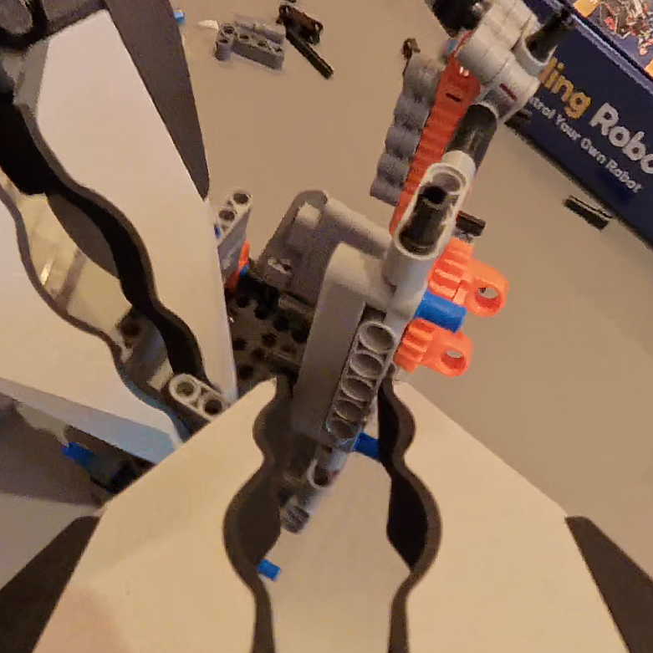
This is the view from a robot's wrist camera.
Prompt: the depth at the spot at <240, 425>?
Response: Somewhere near 4 in.

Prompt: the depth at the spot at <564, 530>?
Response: Somewhere near 3 in.

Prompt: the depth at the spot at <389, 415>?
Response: Somewhere near 5 in.

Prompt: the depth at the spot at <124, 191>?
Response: Somewhere near 6 in.

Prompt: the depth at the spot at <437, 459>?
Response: Somewhere near 4 in.

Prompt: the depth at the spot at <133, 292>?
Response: Somewhere near 6 in.

